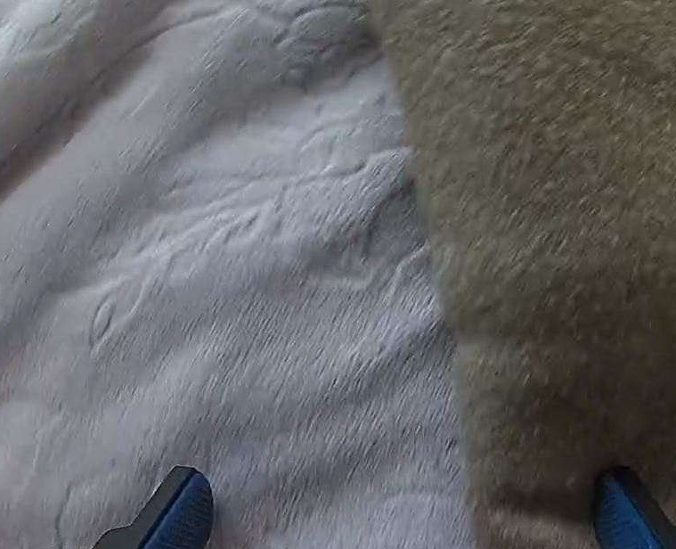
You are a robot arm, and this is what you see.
- How far apart, point to point, are the spot at <174, 188> and the spot at <253, 360> in cm? Reply in plain English.
- Around 4.8 centimetres, point to point.
- For this image, determine the depth of the spot at <253, 360>. (Unit: cm) Reply in plain English.
- It's 12.5 centimetres away.
- Identify the one closer to the camera: the spot at <305, 489> or the spot at <154, 73>. Reply in plain English.
- It's the spot at <305, 489>.
- What's the range from the camera to the spot at <174, 188> in cm? Reply in plain English.
- It's 13.4 centimetres away.
- Need depth of the spot at <68, 235> from the camera. (Unit: cm) Reply in plain English.
- Its depth is about 13.1 centimetres.
- If I'm looking through this camera, how far away is the spot at <48, 165> in cm? Reply in plain English.
- Close to 13.5 centimetres.
- How far away does the spot at <14, 336> sit from the point where this was shot in cm? Reply in plain English.
- Close to 12.4 centimetres.
- In the actual world, the spot at <305, 489> is how far from the spot at <14, 336> in cm? Reply in plain English.
- Roughly 8.4 centimetres in a straight line.
